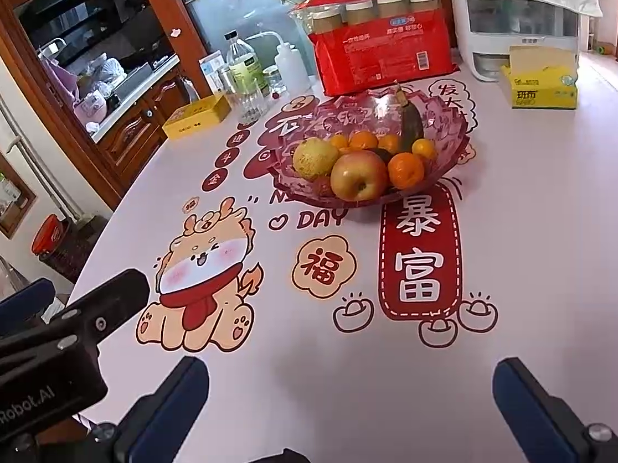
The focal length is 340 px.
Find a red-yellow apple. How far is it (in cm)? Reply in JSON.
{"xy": [358, 173], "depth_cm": 36.8}
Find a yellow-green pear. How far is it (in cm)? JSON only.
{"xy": [317, 156], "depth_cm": 41.0}
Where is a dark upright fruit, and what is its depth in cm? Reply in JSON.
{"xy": [411, 120], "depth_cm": 44.2}
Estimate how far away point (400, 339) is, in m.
0.334
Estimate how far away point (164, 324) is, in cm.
41.9
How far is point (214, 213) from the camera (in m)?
0.535
